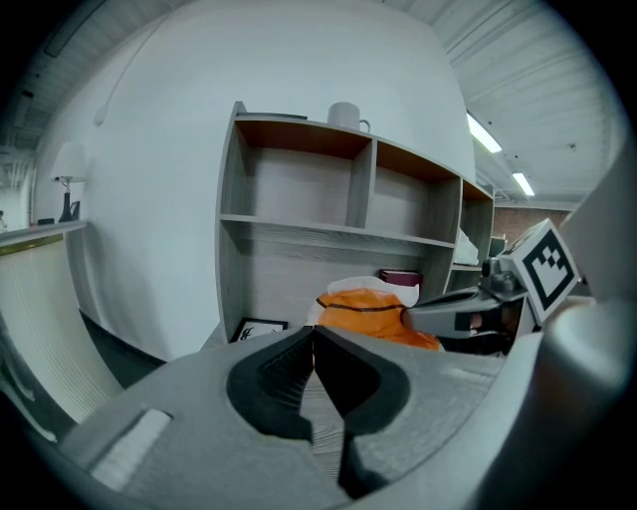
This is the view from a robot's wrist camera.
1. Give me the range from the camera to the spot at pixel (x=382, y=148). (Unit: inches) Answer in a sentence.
I'd say 12.0 inches.
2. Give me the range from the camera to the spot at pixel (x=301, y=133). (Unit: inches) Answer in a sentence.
I'd say 11.4 inches.
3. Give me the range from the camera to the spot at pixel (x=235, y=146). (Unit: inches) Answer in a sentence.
I'd say 10.5 inches.
